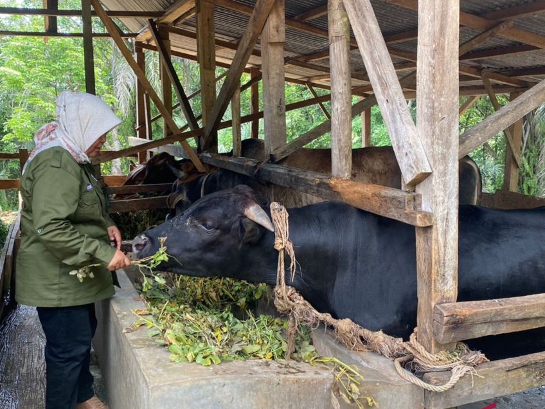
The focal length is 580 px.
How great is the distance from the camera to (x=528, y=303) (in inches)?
114

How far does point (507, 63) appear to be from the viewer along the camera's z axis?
25.3 ft

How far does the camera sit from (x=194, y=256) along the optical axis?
11.9 ft

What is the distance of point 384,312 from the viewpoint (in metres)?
3.47

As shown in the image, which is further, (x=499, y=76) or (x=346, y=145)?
(x=499, y=76)

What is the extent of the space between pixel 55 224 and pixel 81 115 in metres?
0.67

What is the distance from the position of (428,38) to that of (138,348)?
208cm

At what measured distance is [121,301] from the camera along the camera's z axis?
3.85m

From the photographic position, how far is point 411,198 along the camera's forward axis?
2813 mm

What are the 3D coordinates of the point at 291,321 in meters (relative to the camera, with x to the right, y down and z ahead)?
(0.11, 0.67, 3.37)

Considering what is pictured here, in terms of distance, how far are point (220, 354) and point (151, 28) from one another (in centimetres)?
700

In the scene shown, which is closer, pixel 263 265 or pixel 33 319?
pixel 263 265

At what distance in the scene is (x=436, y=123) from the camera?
8.74ft

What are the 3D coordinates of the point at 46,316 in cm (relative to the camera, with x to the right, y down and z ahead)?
(-132, 66, 347)

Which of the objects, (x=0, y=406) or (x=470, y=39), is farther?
(x=470, y=39)

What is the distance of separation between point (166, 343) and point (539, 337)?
7.86 ft

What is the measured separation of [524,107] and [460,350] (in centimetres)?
131

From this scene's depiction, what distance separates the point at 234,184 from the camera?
22.0ft

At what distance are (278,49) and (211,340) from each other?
2.64 m

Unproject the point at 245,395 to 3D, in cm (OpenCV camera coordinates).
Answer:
(-12, 88, 273)

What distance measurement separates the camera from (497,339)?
368 centimetres

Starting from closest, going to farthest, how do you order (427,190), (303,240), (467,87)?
(427,190) → (303,240) → (467,87)

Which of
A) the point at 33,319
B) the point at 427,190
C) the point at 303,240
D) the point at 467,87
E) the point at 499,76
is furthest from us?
the point at 467,87
